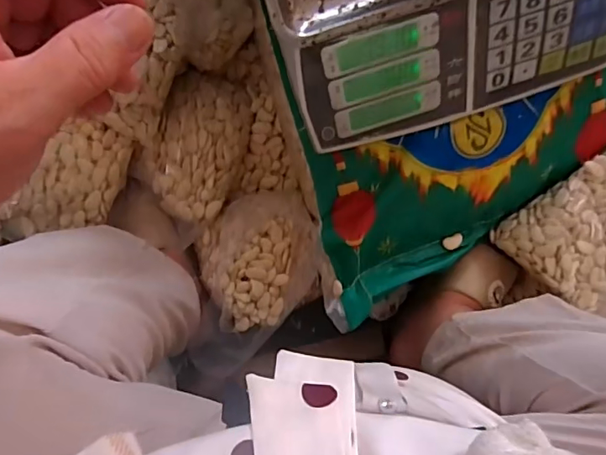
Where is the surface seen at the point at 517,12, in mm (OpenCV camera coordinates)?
(180, -180, 427)

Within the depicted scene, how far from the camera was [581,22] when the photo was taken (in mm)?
450

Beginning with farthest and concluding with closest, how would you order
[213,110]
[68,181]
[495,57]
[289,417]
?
[213,110]
[68,181]
[495,57]
[289,417]

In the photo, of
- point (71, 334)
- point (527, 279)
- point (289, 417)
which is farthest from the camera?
point (527, 279)

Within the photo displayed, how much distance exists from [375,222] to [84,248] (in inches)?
11.28

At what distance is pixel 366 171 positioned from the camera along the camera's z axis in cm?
52.7

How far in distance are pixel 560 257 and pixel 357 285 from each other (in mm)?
230

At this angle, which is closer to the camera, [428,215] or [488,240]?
[428,215]

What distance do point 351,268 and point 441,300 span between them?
13.6cm

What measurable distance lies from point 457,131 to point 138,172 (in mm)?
346

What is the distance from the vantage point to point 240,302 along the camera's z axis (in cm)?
61.4

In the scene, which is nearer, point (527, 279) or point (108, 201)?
point (108, 201)

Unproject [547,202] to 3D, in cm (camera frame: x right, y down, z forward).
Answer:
(27.6, -2.8, 57.7)

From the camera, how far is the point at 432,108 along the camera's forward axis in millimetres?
484

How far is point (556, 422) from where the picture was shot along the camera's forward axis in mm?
401

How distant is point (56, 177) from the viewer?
0.514m

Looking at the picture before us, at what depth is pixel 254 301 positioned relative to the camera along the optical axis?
614mm

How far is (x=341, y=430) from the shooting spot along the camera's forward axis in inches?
8.20

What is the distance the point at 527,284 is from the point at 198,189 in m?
0.433

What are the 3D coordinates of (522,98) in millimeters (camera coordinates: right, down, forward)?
(217, -127, 505)

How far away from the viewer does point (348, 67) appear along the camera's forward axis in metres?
0.437

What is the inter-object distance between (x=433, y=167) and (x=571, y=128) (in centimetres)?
15.7

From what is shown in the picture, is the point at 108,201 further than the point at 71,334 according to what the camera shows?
Yes
